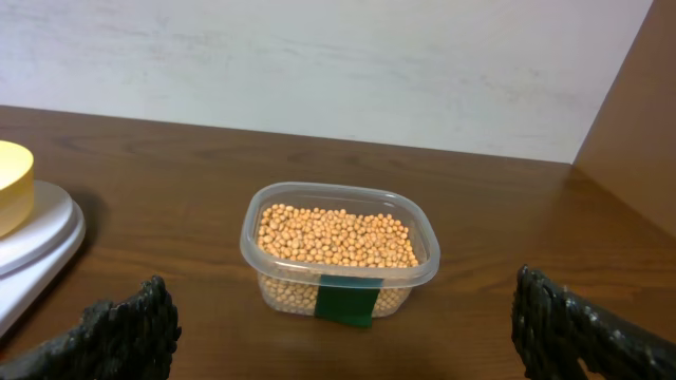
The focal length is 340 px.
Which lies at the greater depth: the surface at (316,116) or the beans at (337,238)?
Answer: the surface at (316,116)
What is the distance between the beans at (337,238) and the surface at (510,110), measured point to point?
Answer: 0.487 meters
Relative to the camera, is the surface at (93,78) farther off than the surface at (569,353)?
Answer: yep
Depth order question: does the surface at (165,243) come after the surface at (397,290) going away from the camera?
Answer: yep
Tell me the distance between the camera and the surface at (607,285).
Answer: 0.377 meters
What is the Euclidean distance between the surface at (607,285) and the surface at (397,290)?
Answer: 0.279 meters
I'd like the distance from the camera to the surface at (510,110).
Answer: 0.621 meters
